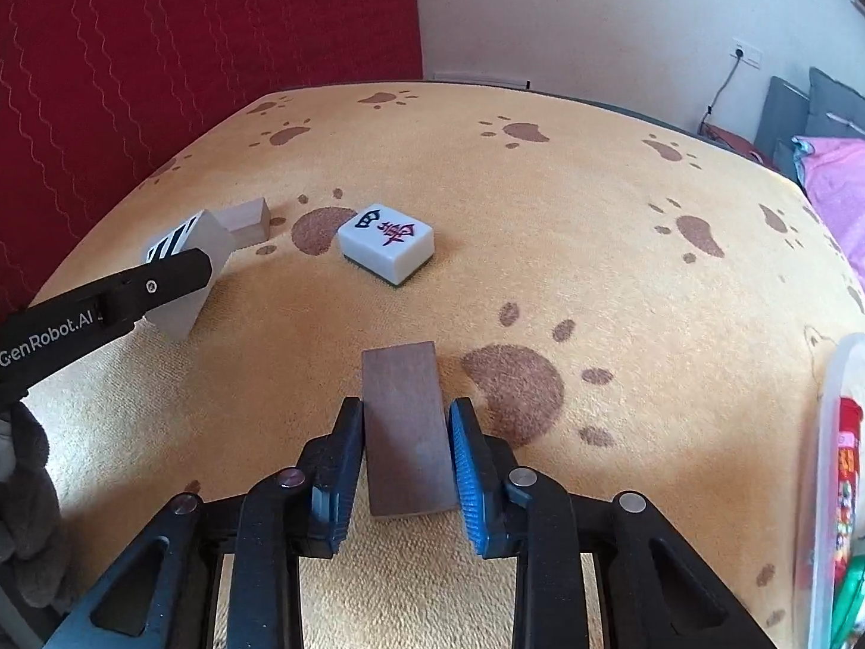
the mahjong tile measured width (mm) = 43
the dark brown block at column 404, row 423 to the mahjong tile at column 386, row 242 dist (mm) = 84
farther one between the mahjong tile and the dark brown block = mahjong tile
